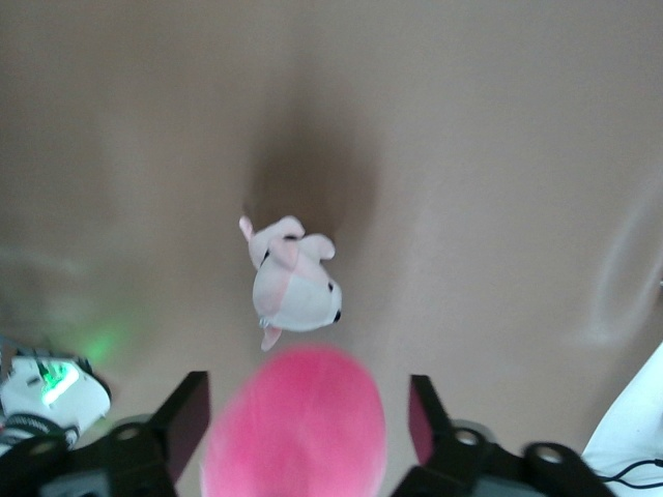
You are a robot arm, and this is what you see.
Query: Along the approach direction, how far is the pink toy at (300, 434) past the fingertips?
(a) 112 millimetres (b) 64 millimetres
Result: b
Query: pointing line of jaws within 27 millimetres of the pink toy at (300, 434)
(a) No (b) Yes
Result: a
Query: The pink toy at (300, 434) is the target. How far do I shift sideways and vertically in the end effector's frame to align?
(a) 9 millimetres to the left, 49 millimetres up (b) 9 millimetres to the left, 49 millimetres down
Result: b
